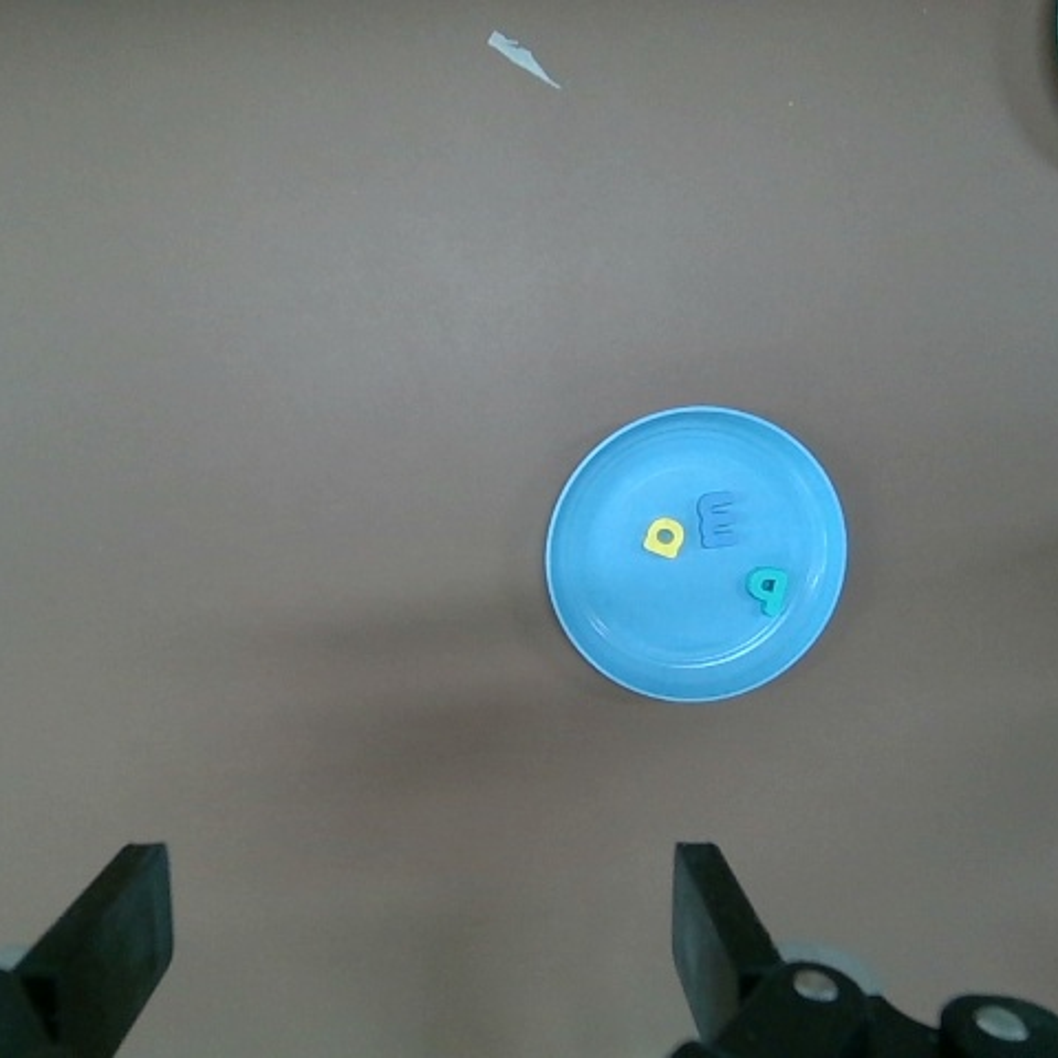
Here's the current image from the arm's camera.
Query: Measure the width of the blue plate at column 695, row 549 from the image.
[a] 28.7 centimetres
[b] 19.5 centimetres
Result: b
